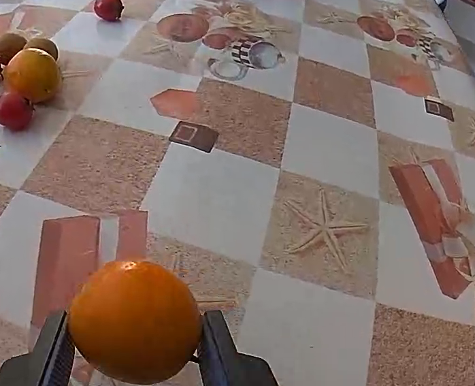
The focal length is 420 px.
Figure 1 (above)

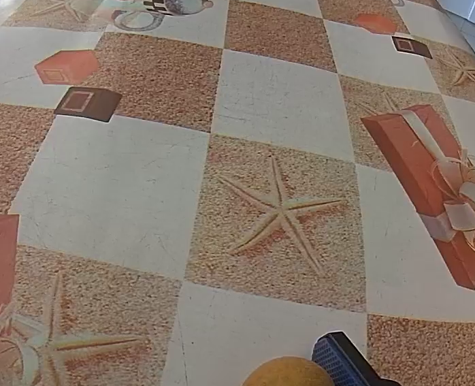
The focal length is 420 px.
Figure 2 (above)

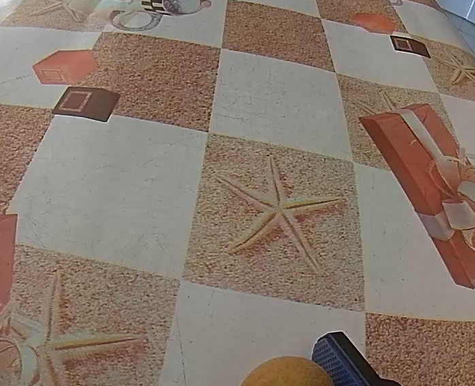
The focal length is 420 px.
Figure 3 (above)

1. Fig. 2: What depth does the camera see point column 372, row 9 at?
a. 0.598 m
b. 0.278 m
b.
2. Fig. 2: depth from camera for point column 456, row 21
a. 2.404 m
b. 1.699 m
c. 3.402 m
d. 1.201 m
b.
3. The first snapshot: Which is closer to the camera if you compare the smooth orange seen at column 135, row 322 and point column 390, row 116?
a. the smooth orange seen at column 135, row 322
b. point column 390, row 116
a.
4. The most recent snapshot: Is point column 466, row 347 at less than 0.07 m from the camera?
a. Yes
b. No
b.
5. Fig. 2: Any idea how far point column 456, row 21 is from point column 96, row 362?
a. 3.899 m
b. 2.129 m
b.
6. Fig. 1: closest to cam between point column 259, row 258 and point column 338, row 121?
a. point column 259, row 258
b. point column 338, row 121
a.
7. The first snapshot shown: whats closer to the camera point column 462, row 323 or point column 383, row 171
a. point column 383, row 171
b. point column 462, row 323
b.
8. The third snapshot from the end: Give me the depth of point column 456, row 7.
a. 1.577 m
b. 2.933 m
a.
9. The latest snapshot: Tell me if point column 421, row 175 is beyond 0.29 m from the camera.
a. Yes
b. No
b.
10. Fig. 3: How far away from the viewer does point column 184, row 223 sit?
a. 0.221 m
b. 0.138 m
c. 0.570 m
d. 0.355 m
b.
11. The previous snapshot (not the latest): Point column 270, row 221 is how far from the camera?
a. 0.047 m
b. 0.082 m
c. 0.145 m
c.
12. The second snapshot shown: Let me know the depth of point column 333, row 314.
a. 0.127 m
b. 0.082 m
a.
